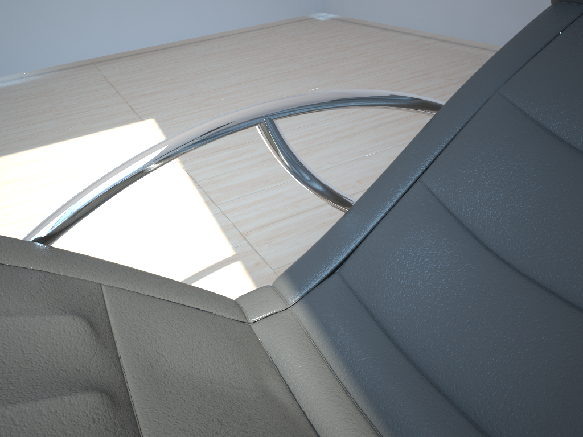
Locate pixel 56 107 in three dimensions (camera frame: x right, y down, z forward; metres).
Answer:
(-1.55, -0.73, 3.32)

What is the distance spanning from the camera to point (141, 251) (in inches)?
67.2

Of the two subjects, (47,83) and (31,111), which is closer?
(31,111)

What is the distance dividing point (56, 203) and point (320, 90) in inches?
65.2

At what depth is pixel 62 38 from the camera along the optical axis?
4.20 metres

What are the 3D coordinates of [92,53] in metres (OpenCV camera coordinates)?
(-1.72, -1.42, 4.36)

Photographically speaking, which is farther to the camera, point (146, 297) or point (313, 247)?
point (313, 247)

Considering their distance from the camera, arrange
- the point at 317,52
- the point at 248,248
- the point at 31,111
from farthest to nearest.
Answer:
the point at 317,52, the point at 31,111, the point at 248,248

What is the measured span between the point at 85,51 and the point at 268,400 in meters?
4.38

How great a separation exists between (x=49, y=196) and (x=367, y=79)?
1.95 meters

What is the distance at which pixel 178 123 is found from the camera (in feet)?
9.17

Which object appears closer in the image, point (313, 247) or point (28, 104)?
point (313, 247)

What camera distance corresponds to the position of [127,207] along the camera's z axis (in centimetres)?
199

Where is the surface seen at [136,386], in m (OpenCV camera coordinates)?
(-0.17, 0.18, 0.56)

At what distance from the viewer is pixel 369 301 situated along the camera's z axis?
0.78 meters

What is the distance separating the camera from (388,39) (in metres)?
4.00

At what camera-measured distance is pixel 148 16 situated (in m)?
4.44

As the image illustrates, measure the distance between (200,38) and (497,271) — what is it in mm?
4528

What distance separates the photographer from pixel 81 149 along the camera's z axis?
2.60 m

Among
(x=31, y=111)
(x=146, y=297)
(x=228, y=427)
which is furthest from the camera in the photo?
(x=31, y=111)

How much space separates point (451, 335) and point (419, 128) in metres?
1.82

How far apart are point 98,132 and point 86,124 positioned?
0.63ft

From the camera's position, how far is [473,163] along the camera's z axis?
795 mm
